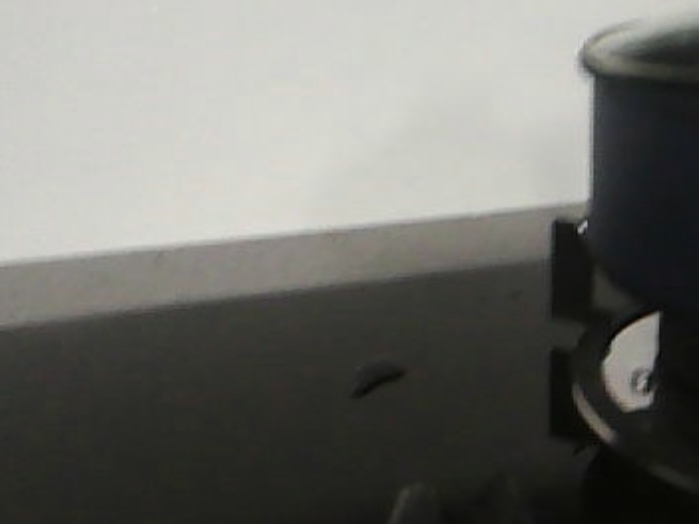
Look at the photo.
Operator: What is the distance between the camera and the point at 349,120 (m)? No need to be exact. Number only.
Robot: 0.58
Operator: What is the distance between the camera and the point at 222,208 (m)? No need to be exact. Number only.
Robot: 0.59
Operator: What is the distance between the camera and the point at 548,222 (m)? No need to be exact. Number only.
Robot: 0.60
